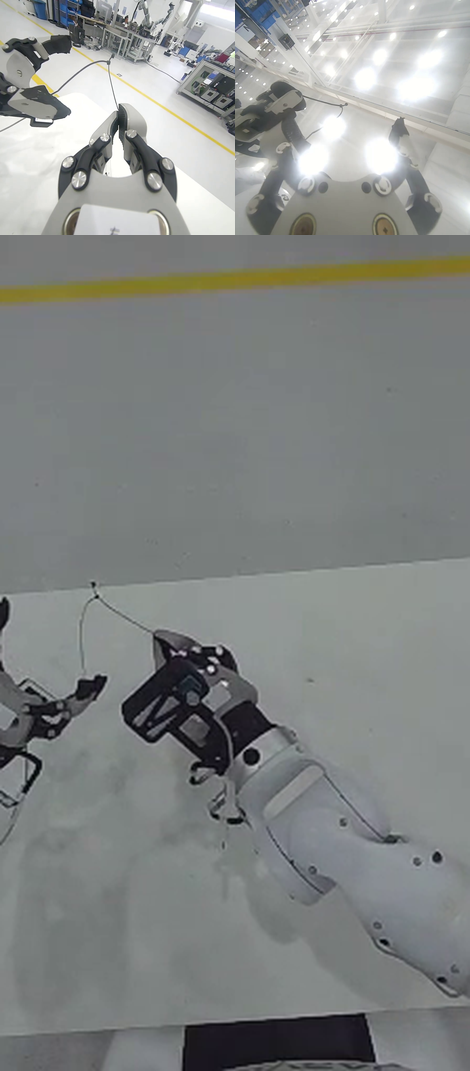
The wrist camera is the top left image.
(1) What is the depth value of pixel (222,206)? [m]
Solution: 0.38m.
(2) Please verify whether the lens is less than 8m from pixel (212,8).
Solution: Yes.
(3) For this image, determine the depth of pixel (81,43). [m]
Solution: 3.06m.
(4) Which lies at the greater depth: pixel (49,215) or pixel (64,102)?
Solution: Pixel (64,102).
(5) What's the distance from my viewpoint to pixel (216,96)? [m]
Solution: 2.41m.
(6) Looking at this photo, what's the depth of pixel (229,94)? [m]
Solution: 2.34m.
